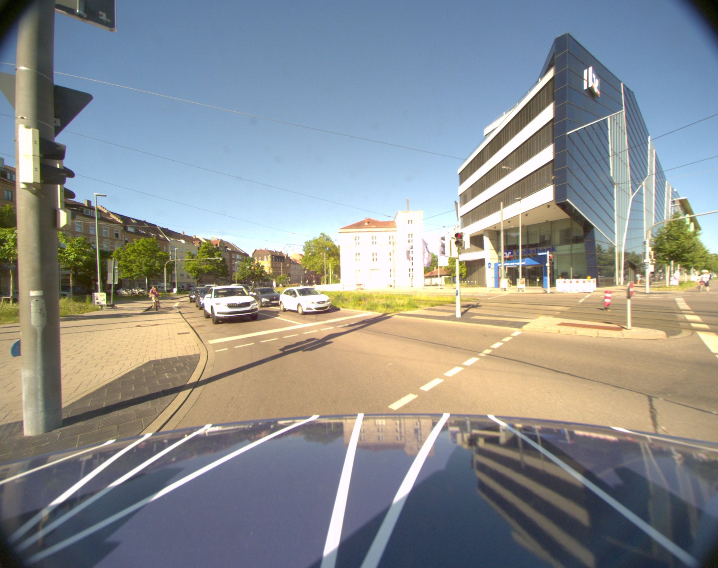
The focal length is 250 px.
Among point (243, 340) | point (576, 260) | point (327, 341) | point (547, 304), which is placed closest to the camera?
point (327, 341)

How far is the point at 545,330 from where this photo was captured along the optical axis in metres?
6.75

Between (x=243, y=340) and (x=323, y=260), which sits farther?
(x=323, y=260)

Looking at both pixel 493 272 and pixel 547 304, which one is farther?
pixel 493 272

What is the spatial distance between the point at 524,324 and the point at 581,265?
3414cm

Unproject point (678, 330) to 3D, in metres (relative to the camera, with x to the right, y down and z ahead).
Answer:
(8.55, 1.24, 6.68)

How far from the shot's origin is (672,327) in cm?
706

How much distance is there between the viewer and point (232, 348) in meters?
7.20

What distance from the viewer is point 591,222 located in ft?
81.6

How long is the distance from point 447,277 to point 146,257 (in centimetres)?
7271

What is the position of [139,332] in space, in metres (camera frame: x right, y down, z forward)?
(-8.24, 1.82, 9.58)

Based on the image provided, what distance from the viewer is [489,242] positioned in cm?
3579

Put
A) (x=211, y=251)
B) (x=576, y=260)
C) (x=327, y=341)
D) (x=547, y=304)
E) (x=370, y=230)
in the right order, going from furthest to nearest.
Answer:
(x=211, y=251) → (x=370, y=230) → (x=576, y=260) → (x=547, y=304) → (x=327, y=341)

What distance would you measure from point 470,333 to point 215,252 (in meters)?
72.3

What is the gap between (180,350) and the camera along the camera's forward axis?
7.07m

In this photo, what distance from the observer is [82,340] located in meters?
8.07

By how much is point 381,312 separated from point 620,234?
3858cm

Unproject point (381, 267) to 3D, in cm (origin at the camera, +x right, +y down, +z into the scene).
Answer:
(486, -341, 5375)

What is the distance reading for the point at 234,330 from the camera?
32.1 ft

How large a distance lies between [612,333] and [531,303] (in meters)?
9.83

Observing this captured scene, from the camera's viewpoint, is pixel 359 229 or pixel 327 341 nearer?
pixel 327 341

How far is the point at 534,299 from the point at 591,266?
51.4 ft

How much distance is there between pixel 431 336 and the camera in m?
7.20
